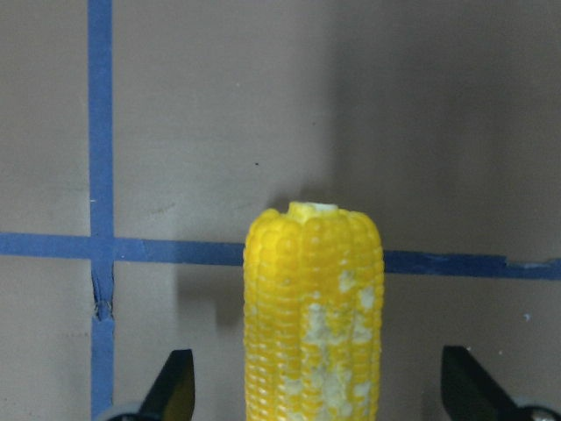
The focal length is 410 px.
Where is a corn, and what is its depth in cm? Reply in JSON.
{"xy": [314, 263], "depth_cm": 13.0}
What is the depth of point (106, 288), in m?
0.178
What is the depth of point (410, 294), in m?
0.180
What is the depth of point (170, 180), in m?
0.173
